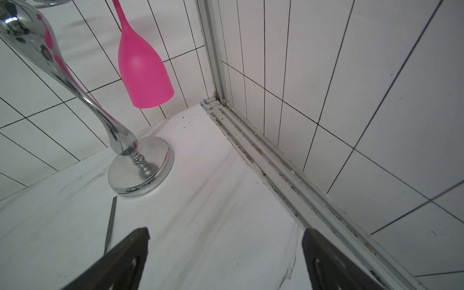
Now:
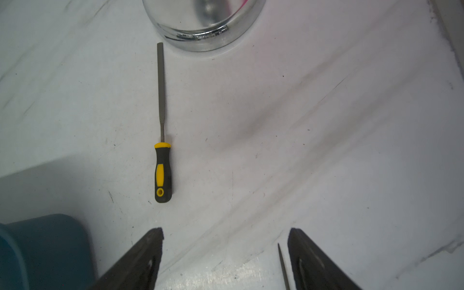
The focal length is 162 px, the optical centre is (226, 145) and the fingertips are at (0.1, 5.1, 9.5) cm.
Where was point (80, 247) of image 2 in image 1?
out of view
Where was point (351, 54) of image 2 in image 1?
[213, 179]
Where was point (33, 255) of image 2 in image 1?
out of view
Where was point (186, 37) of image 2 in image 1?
[131, 190]
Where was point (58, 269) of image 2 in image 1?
out of view
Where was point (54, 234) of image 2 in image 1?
out of view
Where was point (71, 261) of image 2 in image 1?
out of view
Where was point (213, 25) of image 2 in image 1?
[147, 179]
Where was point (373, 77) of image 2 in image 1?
[224, 187]
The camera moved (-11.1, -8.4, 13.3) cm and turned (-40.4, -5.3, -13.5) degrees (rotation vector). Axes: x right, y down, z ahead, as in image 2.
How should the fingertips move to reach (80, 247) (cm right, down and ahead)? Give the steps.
In image 1: out of view, so can't triangulate
Depth by eye ≈ 18.5 cm
Right of the camera ≈ -16.6 cm
Down from the camera ≈ 10.9 cm
From the fingertips = (right, down, depth) - fingertips = (-16.6, 10.9, 18.5) - (0.1, 5.1, 9.5) = (-16.7, 5.8, 9.0) cm
Between the fingers? no
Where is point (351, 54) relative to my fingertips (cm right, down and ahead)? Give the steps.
In image 1: (213, 179)
Lens distortion: small
With the camera's turn undone = (213, 179) rotated by (40.4, 5.3, 13.5) degrees = (235, 55)
Parallax in x = 235 - 351 = -116 px
Pixels from centre = 235 - 226 = 9 px
Depth = (focal length · move right - pixels from centre · move ahead) / parallax = (162 · (-11.1) - 9 · 13.3) / (-116) = (-1798.2 - 119.7) / (-116) = -1917.9 / (-116) = 16.5 cm
Right of the camera ≈ 12.7 cm
Down from the camera ≈ -8.6 cm
From the fingertips = (right, down, depth) - fingertips = (12.7, -8.6, 16.5) - (0.1, 5.1, 9.5) = (12.6, -13.7, 7.0) cm
Between the fingers? no
